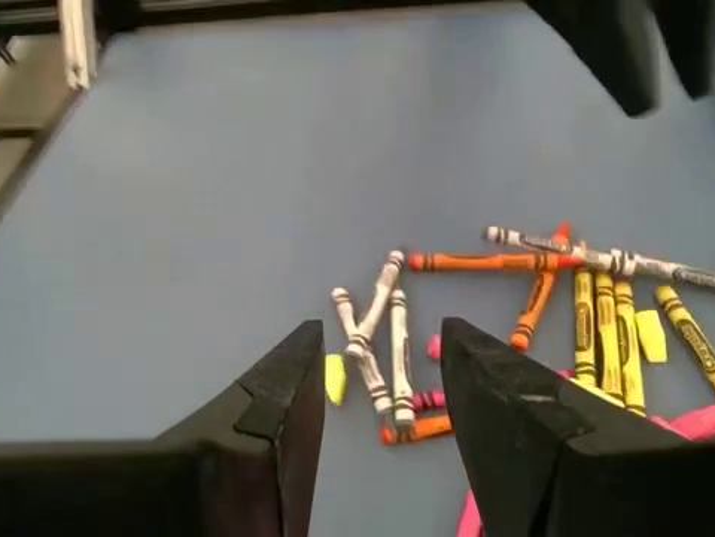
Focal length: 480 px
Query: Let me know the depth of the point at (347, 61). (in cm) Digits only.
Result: 43.7
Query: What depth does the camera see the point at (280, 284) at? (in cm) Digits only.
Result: 29.5
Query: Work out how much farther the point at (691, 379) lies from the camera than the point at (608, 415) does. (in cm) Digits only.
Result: 17.3
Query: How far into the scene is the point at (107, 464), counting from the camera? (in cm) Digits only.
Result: 3.4
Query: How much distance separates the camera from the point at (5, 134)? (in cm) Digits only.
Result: 176.0
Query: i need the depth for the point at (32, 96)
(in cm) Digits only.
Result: 188.3
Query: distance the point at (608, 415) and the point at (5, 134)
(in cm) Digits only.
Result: 224.4
